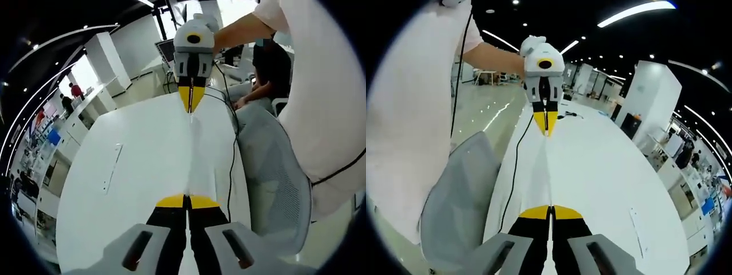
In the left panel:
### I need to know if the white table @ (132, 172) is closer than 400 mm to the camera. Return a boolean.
False

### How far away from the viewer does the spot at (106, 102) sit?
2497 mm

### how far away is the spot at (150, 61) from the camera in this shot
3811 mm

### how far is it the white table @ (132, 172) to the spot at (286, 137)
573 mm

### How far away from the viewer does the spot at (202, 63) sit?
203 mm

